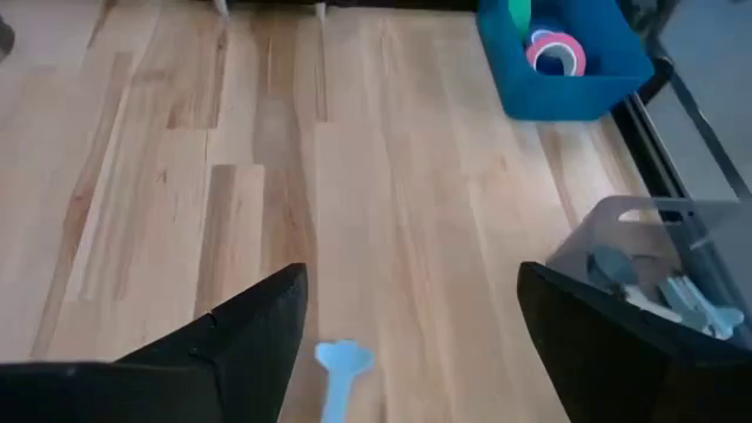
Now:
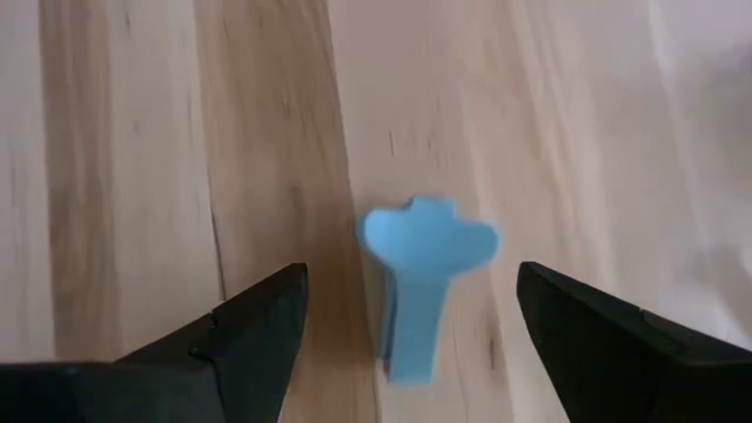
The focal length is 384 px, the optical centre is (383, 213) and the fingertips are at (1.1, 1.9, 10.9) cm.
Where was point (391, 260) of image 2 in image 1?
[326, 364]
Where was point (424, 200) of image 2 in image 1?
[343, 339]
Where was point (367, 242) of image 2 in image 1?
[316, 357]
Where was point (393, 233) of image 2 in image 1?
[328, 353]
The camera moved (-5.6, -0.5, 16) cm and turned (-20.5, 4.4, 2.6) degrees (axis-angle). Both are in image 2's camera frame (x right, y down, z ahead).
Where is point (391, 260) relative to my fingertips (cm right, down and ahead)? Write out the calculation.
Match in image 1: (326, 364)
Lens distortion: small
Corrected for the turn = (326, 364) rotated by (20.5, -4.4, -2.6) degrees = (304, 223)
Shift in x = 304 - 391 = -87 px
Pixels from centre = 304 - 383 = -79 px
Depth = (focal length * move right - pixels from centre * move ahead) / shift = (384 * (-5.6) - (-79) * 16) / (-87) = (-2150.4 - (-1264)) / (-87) = -886.4 / (-87) = 10.2 cm
Right of the camera = (x - centre x) * depth / focal length = (391 - 383) * 10.2 / 384 = 0.2 cm
Down from the camera = (y - centre y) * depth / focal length = (260 - 213) * 10.2 / 384 = 1.2 cm
Offset = (right, down, depth) - fingertips = (0.2, 1.2, 10.2) - (1.1, 1.9, 10.9) = (-0.9, -0.7, -0.7) cm
Is that point where the fingertips would close? yes
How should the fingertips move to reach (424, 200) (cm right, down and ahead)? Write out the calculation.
Match in image 1: (343, 339)
Lens distortion: small
Corrected for the turn = (343, 339) rotated by (20.5, -4.4, -2.6) degrees = (318, 200)
Shift in x = 318 - 424 = -106 px
Pixels from centre = 318 - 383 = -65 px
Depth = (focal length * move right - pixels from centre * move ahead) / shift = (384 * (-5.6) - (-65) * 16) / (-106) = (-2150.4 - (-1040)) / (-106) = -1110.4 / (-106) = 10.5 cm
Right of the camera = (x - centre x) * depth / focal length = (424 - 383) * 10.5 / 384 = 1.1 cm
Down from the camera = (y - centre y) * depth / focal length = (200 - 213) * 10.5 / 384 = -0.4 cm
Offset = (right, down, depth) - fingertips = (1.1, -0.4, 10.5) - (1.1, 1.9, 10.9) = (0.0, -2.3, -0.4) cm
Is that point where the fingertips would close? no
